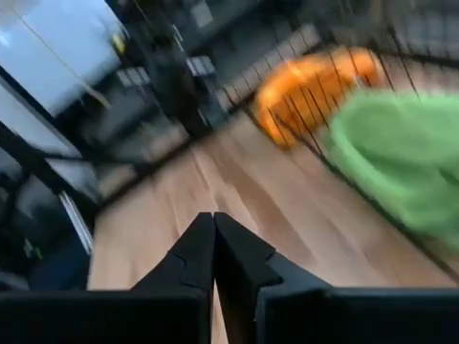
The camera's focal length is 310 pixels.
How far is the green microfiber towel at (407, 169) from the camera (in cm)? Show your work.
Real size ≈ 12.6 cm
Endpoints: (406, 225), (410, 94)
Apparent size = √((410 − 406)² + (225 − 94)²) = 131 px
Distance from the camera = focal length × real size / apparent size = 310 × 12.6 / 131 = 29.8 cm
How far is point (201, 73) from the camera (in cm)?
57.5
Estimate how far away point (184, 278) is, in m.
0.06
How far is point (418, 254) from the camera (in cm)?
31.7
